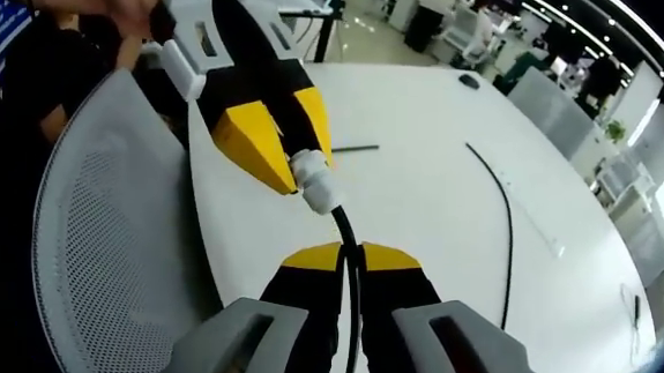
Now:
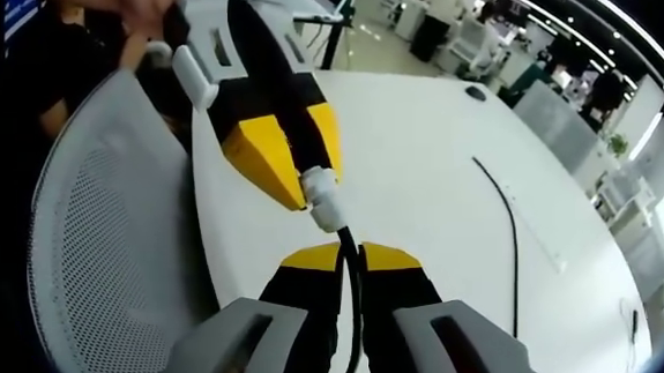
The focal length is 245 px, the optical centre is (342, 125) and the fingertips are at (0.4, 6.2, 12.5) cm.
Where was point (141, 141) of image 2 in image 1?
[140, 140]
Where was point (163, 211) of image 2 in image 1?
[163, 209]
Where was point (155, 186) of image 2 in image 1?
[155, 184]
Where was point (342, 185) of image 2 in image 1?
[334, 170]
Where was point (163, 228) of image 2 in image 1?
[163, 226]
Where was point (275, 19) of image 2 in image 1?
[259, 8]
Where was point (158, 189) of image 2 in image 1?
[158, 187]
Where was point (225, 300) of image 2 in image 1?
[227, 298]
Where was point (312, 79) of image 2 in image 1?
[298, 64]
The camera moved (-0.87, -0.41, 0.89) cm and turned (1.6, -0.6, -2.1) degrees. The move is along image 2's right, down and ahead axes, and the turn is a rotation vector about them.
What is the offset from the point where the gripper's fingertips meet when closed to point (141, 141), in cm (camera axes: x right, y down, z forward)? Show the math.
In image 1: (140, 140)
Lens distortion: too large to triangulate
Depth by eye ≈ 21.7 cm
Right of the camera ≈ -23.8 cm
Down from the camera ≈ 1.9 cm
From the fingertips = (right, down, depth) − fingertips = (-23.8, 1.9, 21.7) − (0.4, 6.2, 12.5) = (-24.2, -4.3, 9.2) cm
Between the fingers? no
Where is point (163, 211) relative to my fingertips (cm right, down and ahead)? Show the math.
In image 1: (163, 209)
Lens distortion: too large to triangulate
Depth by eye ≈ 22.1 cm
Right of the camera ≈ -21.4 cm
Down from the camera ≈ 10.3 cm
From the fingertips = (right, down, depth) − fingertips = (-21.4, 10.3, 22.1) − (0.4, 6.2, 12.5) = (-21.8, 4.1, 9.6) cm
Between the fingers? no
